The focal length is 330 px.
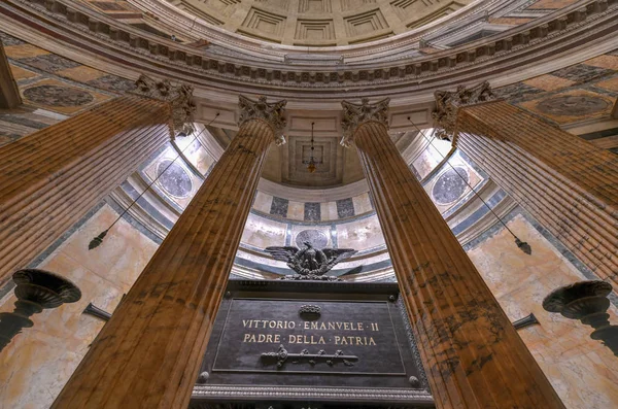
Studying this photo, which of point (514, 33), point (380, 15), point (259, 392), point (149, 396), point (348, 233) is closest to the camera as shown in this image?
point (149, 396)

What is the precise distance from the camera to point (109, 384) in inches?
85.7

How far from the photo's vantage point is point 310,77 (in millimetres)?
9492

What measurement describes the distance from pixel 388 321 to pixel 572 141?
3997 millimetres

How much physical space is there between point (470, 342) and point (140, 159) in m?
5.80

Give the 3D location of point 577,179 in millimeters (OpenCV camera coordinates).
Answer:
(3371, -311, 4152)

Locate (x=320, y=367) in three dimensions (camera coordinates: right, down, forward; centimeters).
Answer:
(17, 239, 485)

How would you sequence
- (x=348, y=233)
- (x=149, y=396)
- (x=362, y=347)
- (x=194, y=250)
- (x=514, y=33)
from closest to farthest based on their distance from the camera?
(x=149, y=396) < (x=194, y=250) < (x=362, y=347) < (x=514, y=33) < (x=348, y=233)

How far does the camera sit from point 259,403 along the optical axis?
4223mm

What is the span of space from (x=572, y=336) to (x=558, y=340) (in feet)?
0.76

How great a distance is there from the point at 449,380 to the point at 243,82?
861 centimetres

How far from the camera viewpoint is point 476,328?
111 inches

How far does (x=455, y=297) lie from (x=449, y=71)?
7.49m

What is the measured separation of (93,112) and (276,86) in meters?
4.89

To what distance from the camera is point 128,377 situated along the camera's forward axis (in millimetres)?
2238

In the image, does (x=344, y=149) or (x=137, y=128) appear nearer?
(x=137, y=128)

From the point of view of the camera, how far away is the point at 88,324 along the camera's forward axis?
6.80 m

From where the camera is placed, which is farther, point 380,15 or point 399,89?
point 380,15

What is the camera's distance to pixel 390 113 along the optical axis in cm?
875

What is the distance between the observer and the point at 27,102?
18.2ft

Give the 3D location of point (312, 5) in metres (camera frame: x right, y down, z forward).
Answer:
(0.21, -11.47, 19.06)

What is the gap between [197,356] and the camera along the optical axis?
2.76m

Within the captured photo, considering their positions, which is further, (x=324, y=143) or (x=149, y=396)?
(x=324, y=143)
